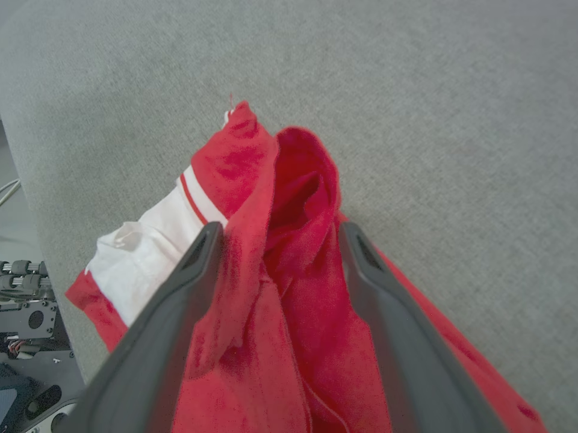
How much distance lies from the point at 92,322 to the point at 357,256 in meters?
0.17

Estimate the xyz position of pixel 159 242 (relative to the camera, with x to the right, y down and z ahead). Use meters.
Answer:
(-0.072, 0.014, 0.162)

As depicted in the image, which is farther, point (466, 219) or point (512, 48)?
point (512, 48)

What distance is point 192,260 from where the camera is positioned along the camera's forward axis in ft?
0.29

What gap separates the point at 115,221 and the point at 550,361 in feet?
0.86

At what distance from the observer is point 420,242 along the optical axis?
0.16 metres

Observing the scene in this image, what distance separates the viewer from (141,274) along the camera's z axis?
15.5cm

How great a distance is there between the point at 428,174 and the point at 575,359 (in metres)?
0.11

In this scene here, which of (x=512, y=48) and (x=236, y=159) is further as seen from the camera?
(x=512, y=48)

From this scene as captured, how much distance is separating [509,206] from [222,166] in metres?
0.16

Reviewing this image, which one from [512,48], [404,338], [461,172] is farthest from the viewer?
[512,48]

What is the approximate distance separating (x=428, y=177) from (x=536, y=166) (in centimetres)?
6.2

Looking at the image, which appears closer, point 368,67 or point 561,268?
point 561,268

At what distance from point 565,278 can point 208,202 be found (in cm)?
18.9

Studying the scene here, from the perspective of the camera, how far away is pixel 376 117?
7.80 inches

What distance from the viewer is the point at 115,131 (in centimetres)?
23.2

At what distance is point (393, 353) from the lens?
0.07 metres

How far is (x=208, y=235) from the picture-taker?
0.326ft

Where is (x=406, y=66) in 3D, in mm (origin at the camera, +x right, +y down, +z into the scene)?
(85, -110, 215)

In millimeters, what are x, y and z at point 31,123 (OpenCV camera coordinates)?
(-251, -91, 267)

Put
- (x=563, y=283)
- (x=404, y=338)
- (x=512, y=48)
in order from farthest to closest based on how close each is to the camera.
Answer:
(x=512, y=48), (x=563, y=283), (x=404, y=338)

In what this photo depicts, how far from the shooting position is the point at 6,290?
403 millimetres

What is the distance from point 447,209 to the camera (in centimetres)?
16.8
